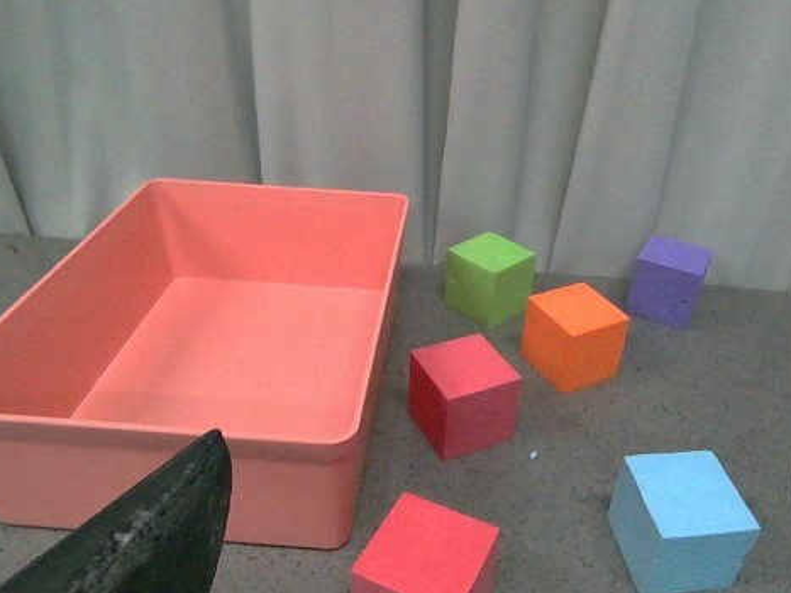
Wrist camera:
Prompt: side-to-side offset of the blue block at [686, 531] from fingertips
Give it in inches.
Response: 4.9 in to the right.

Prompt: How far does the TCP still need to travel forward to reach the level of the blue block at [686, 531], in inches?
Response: Around 7.5 in.

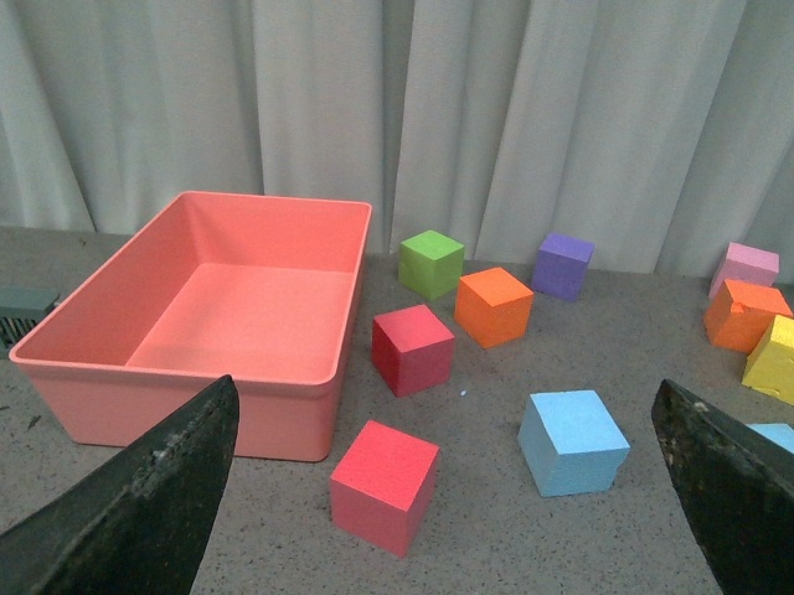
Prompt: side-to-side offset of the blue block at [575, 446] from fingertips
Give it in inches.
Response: 5.0 in to the right.

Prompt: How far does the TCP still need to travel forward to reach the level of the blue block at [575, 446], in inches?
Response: Around 7.6 in.

